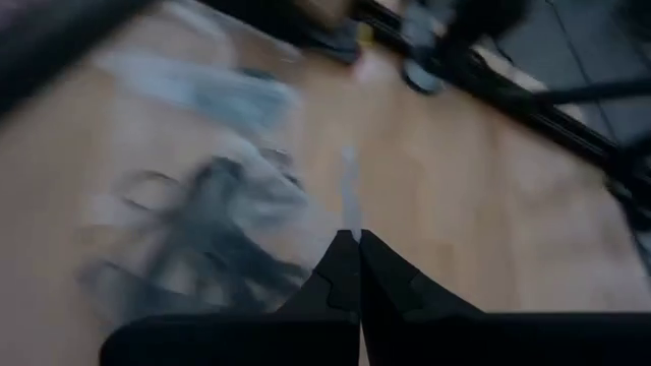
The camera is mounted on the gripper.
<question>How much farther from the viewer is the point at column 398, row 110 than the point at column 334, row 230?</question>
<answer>14.4 centimetres</answer>
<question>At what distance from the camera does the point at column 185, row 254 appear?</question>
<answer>22.7 centimetres</answer>
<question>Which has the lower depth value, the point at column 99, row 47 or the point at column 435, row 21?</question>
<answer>the point at column 99, row 47</answer>
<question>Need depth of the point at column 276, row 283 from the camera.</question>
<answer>24.2 centimetres</answer>
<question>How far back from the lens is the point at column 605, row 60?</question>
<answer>331.9 centimetres</answer>
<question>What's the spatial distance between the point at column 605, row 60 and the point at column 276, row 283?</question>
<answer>442.1 centimetres</answer>
